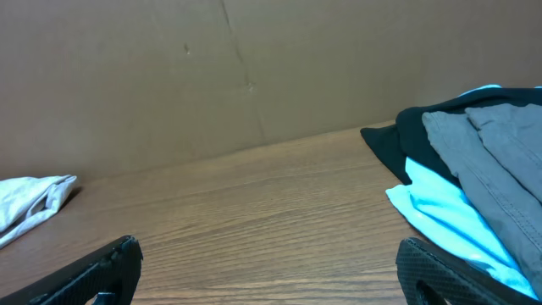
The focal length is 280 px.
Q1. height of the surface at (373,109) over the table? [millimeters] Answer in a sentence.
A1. Its height is 29 mm.

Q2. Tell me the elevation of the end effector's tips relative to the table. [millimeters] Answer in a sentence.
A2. The drop is 188 mm.

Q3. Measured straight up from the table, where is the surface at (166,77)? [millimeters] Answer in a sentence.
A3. Its height is 207 mm.

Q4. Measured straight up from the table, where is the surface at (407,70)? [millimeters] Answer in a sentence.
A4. It's 95 mm up.

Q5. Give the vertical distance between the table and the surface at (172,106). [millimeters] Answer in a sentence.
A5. Its height is 141 mm.

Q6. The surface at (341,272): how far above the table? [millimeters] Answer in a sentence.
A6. It's 0 mm up.

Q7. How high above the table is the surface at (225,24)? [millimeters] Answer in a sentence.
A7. Its height is 273 mm.

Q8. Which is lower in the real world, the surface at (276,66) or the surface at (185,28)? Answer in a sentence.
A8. It's the surface at (276,66).

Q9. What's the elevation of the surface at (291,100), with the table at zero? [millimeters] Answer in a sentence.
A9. It's 90 mm up.

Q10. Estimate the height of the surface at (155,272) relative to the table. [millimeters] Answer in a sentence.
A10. It's 0 mm up.

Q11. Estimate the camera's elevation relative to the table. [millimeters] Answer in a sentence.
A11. The camera is at 258 mm.

